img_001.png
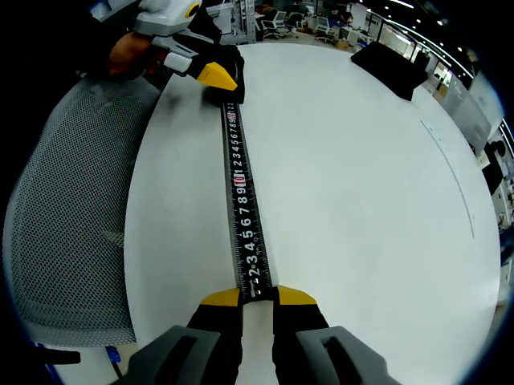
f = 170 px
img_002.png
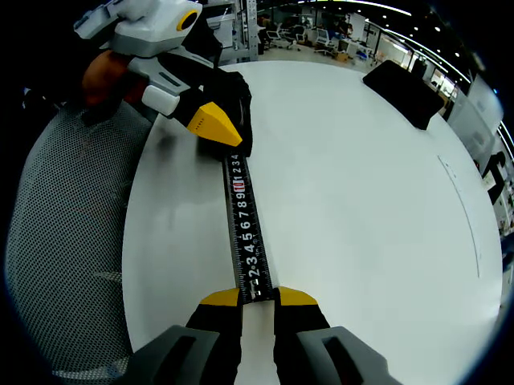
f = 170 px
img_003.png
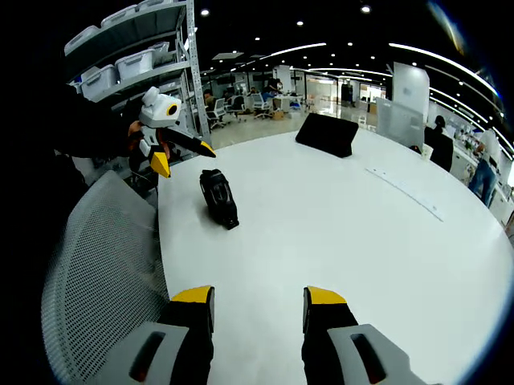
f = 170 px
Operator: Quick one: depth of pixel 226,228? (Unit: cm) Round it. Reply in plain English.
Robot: I'd say 29cm.
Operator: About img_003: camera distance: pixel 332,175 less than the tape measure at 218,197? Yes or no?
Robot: no
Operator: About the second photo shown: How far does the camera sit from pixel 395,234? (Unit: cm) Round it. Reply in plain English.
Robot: Roughly 13cm from the viewpoint.
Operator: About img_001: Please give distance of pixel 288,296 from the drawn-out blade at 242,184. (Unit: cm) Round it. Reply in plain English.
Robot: I get 9cm.
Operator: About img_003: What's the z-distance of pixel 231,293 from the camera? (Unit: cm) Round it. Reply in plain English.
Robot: The camera is 20cm from pixel 231,293.
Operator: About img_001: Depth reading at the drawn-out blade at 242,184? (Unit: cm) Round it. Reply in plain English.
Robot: 14cm.
